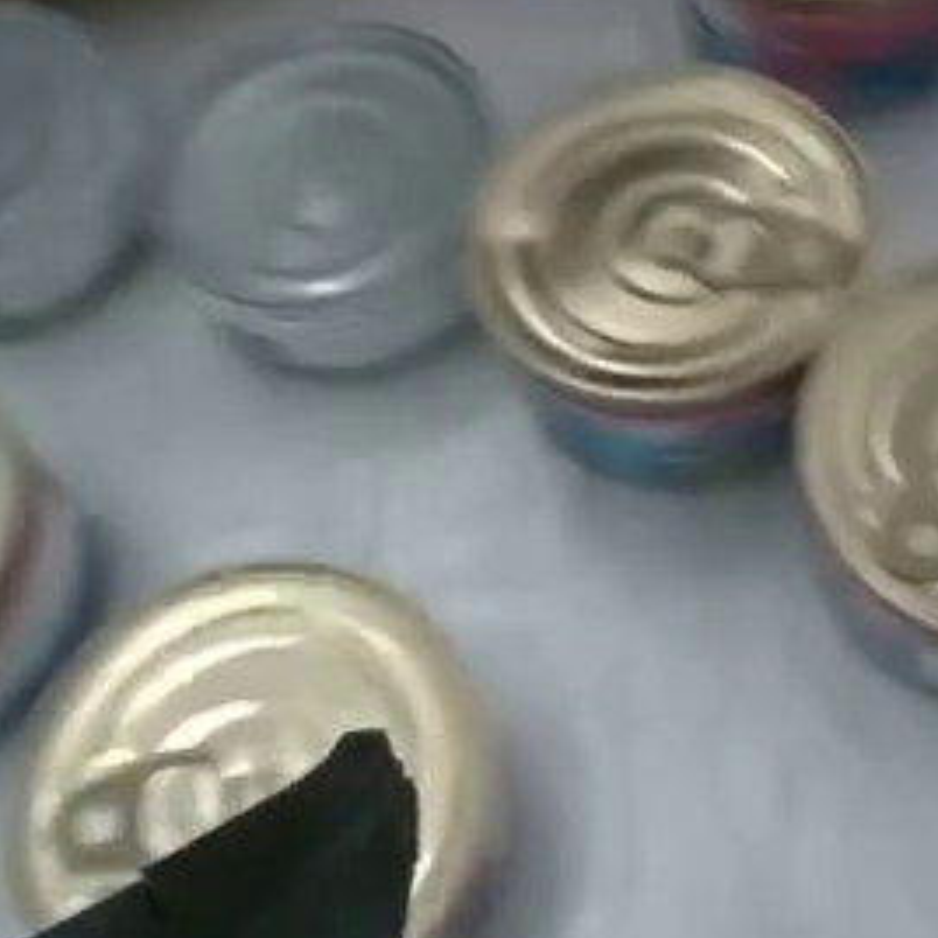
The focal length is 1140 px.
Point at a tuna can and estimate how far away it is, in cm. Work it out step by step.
Pixel: (670, 229)
Edge pixels: (578, 461), (735, 76)
Apparent size = √((735 − 578)² + (461 − 76)²) = 416 px
Real size ≈ 9.0 cm
Depth = focal length × real size ÷ apparent size = 1140 × 9.0 ÷ 416 = 24.7 cm
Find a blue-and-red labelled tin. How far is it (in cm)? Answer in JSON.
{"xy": [841, 22], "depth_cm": 26.7}
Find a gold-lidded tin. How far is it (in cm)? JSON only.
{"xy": [274, 656], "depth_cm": 21.5}
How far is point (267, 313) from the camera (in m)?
0.27
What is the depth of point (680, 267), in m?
0.24
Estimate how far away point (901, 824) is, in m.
0.23
